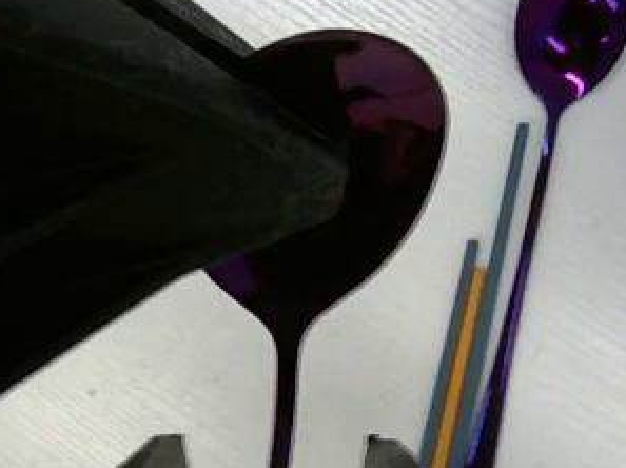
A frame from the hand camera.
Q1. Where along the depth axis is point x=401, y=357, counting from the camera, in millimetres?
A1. About 313 millimetres from the camera.

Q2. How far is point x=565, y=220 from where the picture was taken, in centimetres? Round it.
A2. 31 centimetres or so.

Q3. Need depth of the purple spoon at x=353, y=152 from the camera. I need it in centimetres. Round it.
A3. About 12 centimetres.

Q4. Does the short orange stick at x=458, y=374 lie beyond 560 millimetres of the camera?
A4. No.

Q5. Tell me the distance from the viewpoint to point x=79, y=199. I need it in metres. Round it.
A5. Its depth is about 0.09 metres.

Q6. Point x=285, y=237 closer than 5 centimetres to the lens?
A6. No.

